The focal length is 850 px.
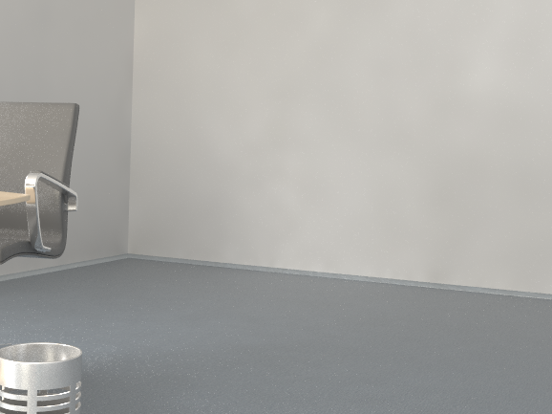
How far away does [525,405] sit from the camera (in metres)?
3.14

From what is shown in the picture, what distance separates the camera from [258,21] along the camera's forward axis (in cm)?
628

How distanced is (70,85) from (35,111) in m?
2.76

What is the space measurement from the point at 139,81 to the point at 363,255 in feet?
7.40

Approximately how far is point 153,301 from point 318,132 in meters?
1.96

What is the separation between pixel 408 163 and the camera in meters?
5.91

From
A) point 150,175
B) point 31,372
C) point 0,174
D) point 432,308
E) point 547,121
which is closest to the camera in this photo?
point 31,372

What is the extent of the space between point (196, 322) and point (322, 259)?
2.01 metres

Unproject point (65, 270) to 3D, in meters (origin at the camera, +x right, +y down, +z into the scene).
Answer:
(-1.50, 0.45, 5.95)

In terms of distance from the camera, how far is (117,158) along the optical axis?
21.6 ft

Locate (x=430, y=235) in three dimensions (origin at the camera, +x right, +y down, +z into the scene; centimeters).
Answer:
(104, 19, 588)

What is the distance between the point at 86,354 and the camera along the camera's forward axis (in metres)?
3.56

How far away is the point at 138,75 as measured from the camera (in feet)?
21.9

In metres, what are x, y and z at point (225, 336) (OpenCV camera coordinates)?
(-0.24, 0.61, 4.04)

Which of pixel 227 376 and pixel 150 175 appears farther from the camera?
pixel 150 175

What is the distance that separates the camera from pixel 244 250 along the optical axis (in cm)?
641

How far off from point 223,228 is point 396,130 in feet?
4.96

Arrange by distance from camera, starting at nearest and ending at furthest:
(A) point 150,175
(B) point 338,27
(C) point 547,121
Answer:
(C) point 547,121, (B) point 338,27, (A) point 150,175

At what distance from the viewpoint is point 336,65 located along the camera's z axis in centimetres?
607

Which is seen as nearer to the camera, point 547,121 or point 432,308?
point 432,308

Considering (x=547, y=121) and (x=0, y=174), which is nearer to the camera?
(x=0, y=174)

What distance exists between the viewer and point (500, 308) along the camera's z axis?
203 inches

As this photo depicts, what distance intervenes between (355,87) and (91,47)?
1.96 meters
